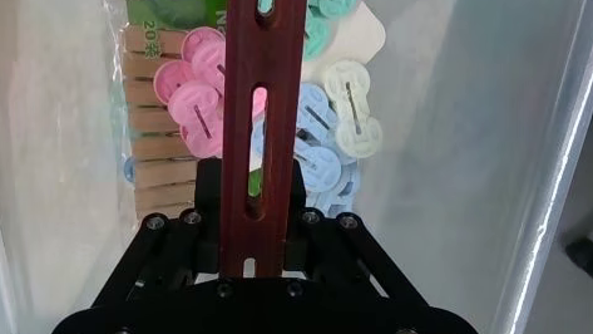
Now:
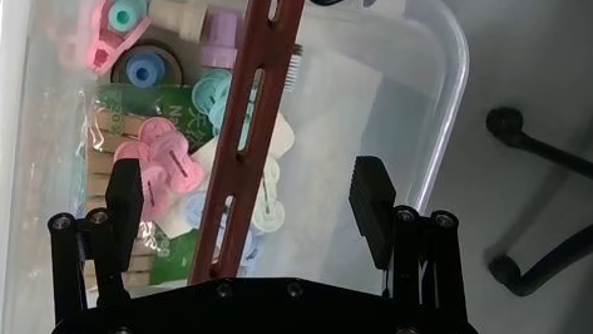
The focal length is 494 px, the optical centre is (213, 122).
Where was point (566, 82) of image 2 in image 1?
out of view
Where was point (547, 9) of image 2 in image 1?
out of view
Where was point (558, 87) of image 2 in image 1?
out of view
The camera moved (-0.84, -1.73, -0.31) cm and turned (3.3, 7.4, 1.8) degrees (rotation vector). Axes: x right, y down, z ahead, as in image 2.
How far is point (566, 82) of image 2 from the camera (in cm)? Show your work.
Match in image 1: out of view, so can't triangulate
Depth ≈ 110.9 cm
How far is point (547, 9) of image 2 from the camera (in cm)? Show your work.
Match in image 1: out of view, so can't triangulate
Depth ≈ 105.8 cm
